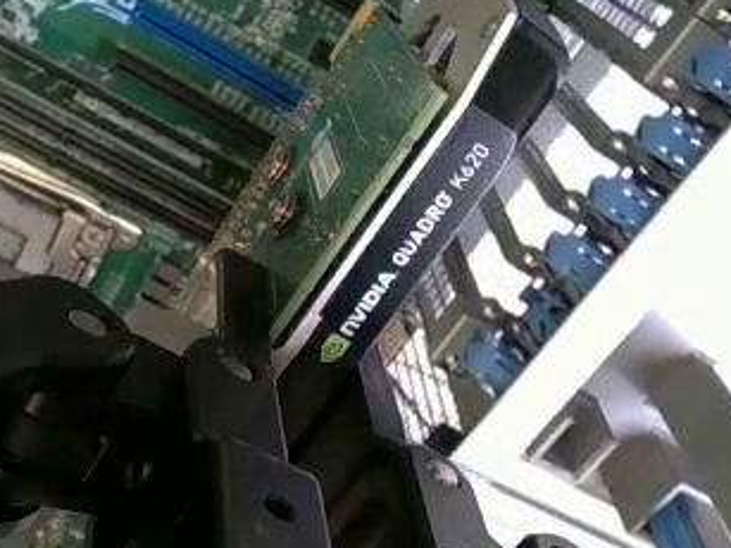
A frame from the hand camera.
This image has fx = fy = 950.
I'd like to know how much farther the surface at 253,129 is than the surface at 725,120 from where the camera is. I need it in centimetres. Return JSON.

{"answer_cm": 11.7}

I'd like to know how much farther the surface at 636,508 is than the surface at 25,160 from where the camera is. I need it in centimetres. Return JSON.

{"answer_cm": 9.0}

I'd like to know how much farther the surface at 255,44 is than the surface at 522,106 from where the camera is. I need it in centimetres. Return JSON.

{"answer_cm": 23.6}

distance the surface at 25,160 and the surface at 522,106
I need it in centimetres. Return JSON.

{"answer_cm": 29.3}

So how far is the surface at 253,129 from the surface at 489,70? I need it in centimetres. Return JSON.

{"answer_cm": 26.2}

